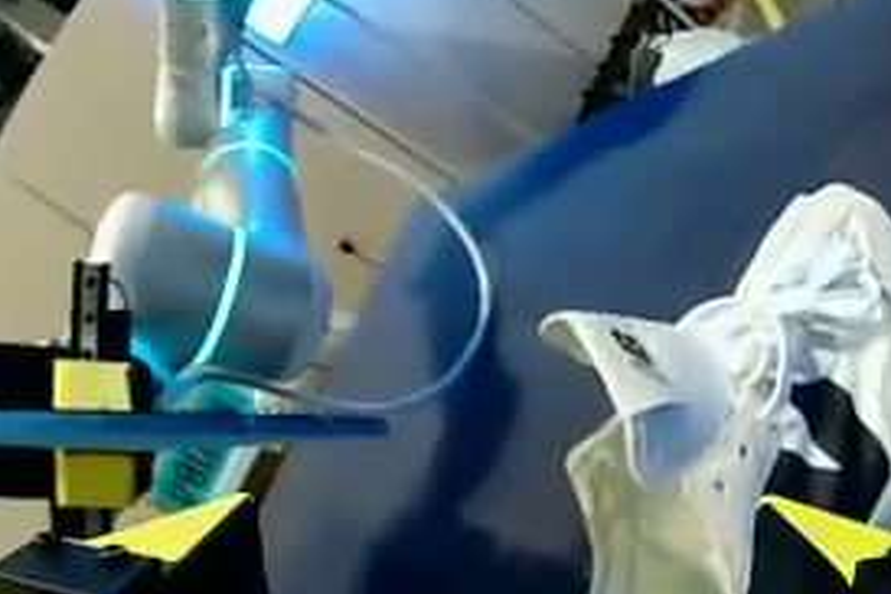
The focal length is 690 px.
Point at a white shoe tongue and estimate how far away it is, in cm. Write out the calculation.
Position in the image: (664, 380)
Opposite edges: (605, 313), (701, 453)
Apparent size = √((701 - 605)² + (453 - 313)²) = 170 px
True size ≈ 5.5 cm
Depth = focal length · true size / apparent size = 690 · 5.5 / 170 = 22.3 cm
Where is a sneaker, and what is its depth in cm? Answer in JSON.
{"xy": [801, 386], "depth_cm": 24.1}
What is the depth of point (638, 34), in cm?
283.2
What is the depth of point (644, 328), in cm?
23.0
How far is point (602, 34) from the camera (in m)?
2.837
